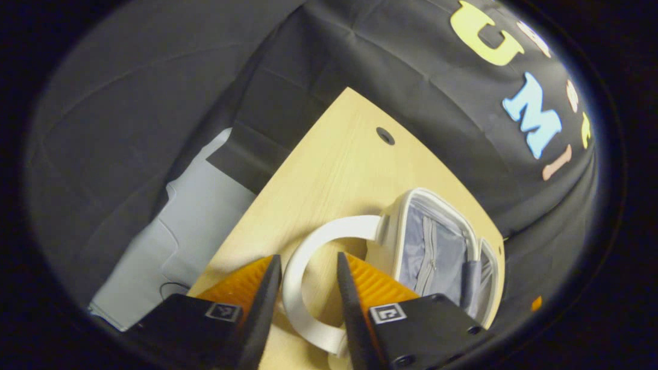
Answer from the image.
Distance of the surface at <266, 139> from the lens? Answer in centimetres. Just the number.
100.6

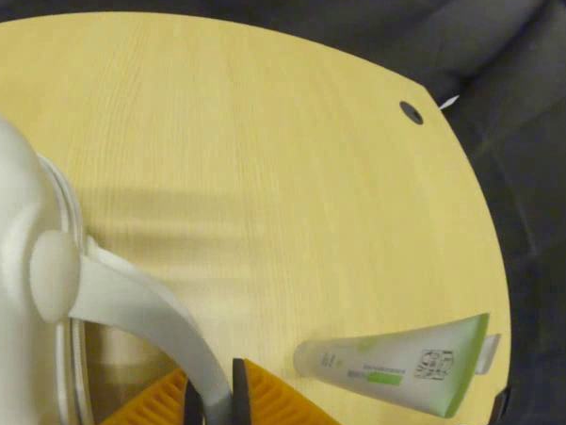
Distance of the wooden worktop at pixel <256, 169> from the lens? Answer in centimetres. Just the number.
25.9

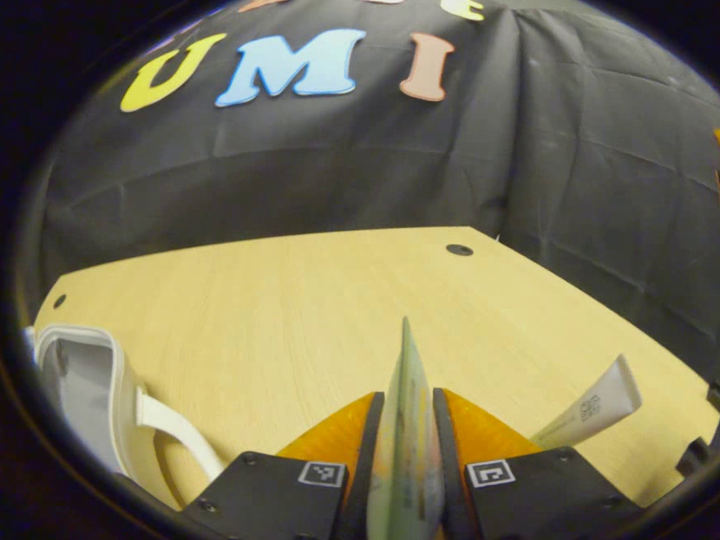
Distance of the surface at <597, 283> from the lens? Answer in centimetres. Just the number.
51.1

